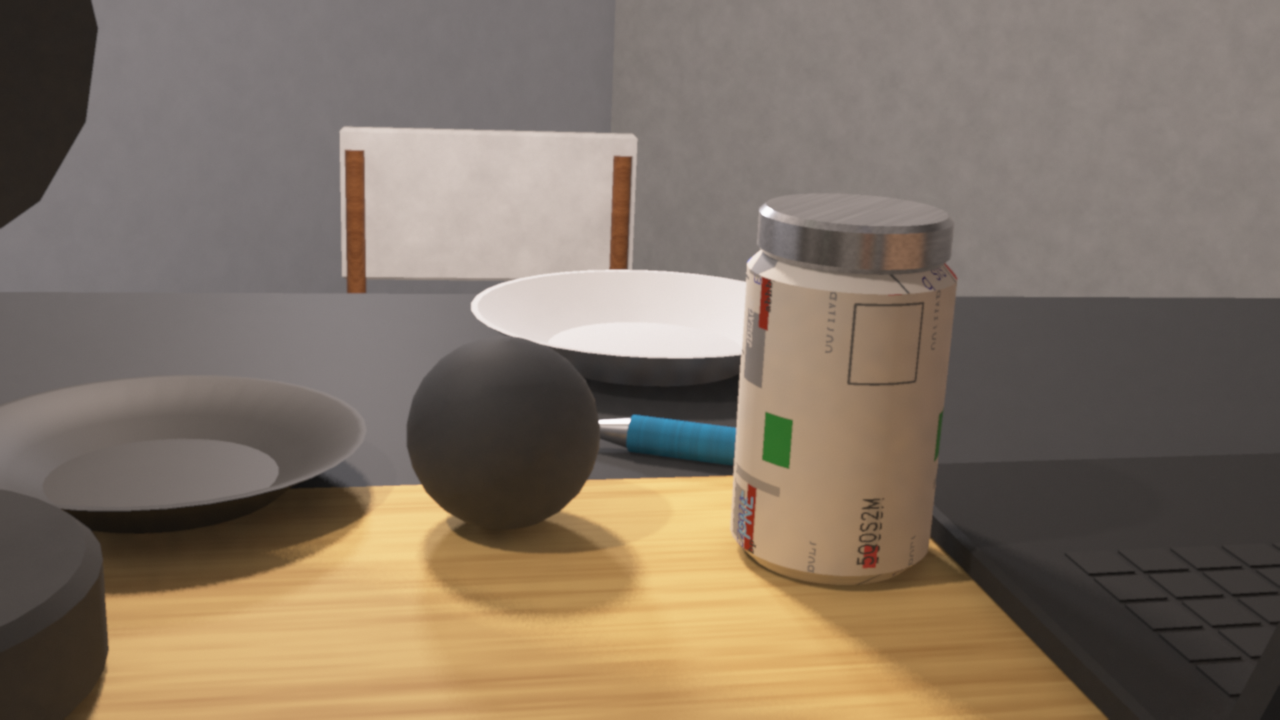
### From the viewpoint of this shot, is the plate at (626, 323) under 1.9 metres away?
Yes.

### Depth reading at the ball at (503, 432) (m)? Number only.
0.46

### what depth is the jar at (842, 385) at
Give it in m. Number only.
0.44

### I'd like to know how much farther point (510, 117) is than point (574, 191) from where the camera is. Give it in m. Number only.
1.92

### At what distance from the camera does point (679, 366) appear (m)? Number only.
0.64

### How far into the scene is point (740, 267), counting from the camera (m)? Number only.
4.16

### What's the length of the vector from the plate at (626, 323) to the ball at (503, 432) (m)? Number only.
0.31

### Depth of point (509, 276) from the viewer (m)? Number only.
2.07

